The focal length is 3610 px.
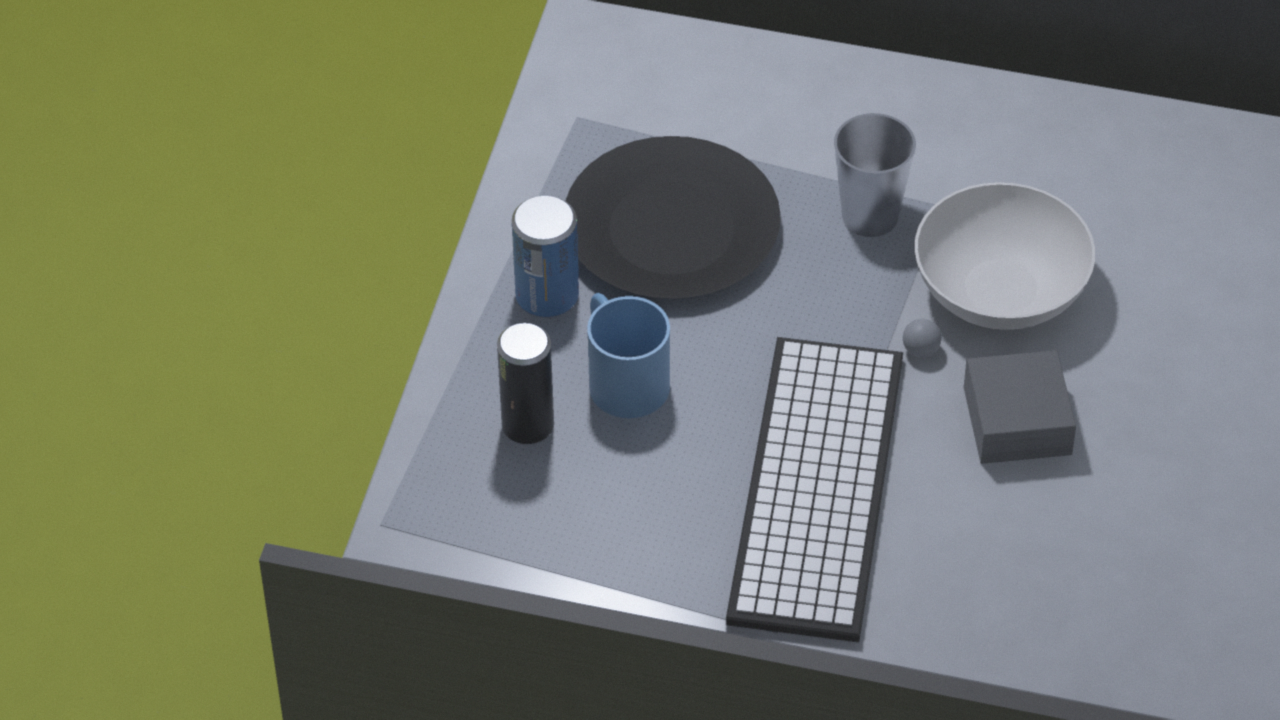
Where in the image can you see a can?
[545,256]

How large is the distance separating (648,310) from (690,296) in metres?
0.100

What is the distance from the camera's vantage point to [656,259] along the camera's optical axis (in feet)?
12.359

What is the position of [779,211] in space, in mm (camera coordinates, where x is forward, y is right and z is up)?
(3784, 146, 156)

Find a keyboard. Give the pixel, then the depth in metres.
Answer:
(815, 490), 3.560 metres

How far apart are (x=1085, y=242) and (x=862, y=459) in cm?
35.1

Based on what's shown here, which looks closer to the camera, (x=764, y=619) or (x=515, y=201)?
(x=764, y=619)

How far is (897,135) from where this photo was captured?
12.313 feet

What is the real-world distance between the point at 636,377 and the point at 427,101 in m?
1.489

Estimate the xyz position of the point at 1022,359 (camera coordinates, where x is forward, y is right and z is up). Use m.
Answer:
(3.623, 0.384, 0.001)

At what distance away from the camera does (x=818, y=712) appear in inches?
126.99

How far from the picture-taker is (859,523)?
353.0cm

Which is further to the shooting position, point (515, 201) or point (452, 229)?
point (452, 229)

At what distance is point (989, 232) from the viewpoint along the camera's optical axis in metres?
3.773

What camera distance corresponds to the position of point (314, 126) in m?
4.971

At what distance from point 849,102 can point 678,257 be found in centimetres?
29.4

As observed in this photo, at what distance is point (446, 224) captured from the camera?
485.5cm

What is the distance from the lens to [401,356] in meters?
4.709

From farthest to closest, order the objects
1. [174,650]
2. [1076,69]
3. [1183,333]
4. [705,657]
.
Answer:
[174,650], [1076,69], [1183,333], [705,657]
